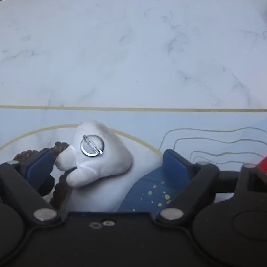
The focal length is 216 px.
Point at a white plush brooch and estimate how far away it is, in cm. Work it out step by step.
Pixel: (100, 159)
Edges: (67, 171), (119, 138)
Span in pixels = √((119 − 67)² + (171 − 138)²) = 62 px
Actual span ≈ 5.0 cm
Distance = focal length × actual span / span in pixels = 216 × 5.0 / 62 = 17.4 cm
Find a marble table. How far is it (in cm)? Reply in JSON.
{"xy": [99, 44], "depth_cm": 28.0}
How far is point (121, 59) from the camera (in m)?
0.257
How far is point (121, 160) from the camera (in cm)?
16.7
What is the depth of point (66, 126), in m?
0.213
